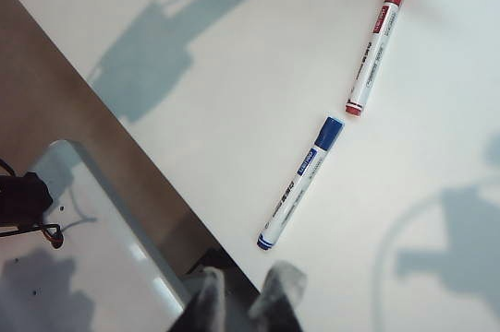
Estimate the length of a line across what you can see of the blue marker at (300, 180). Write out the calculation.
True size ≈ 14.5 cm
Edge pixels: (262, 248), (336, 120)
Size in pixels = √((336 - 262)² + (248 - 120)²) = 148 px
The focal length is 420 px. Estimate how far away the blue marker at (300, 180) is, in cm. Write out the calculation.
Distance = focal length · true size / size in pixels = 420 · 14.5 / 148 = 41.1 cm
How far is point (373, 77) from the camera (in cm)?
40.8
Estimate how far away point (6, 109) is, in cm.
170.9
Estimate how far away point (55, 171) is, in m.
0.536
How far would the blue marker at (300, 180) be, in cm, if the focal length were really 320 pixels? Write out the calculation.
Distance = focal length · true size / size in pixels = 320 · 14.5 / 148 = 31.4 cm
